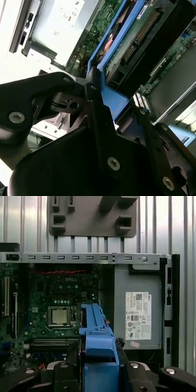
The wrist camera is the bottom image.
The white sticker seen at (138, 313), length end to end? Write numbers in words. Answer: eight centimetres
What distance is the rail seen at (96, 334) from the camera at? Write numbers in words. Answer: fourteen centimetres
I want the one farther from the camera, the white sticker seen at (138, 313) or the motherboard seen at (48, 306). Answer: the motherboard
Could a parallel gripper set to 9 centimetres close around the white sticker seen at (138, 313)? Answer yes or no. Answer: yes
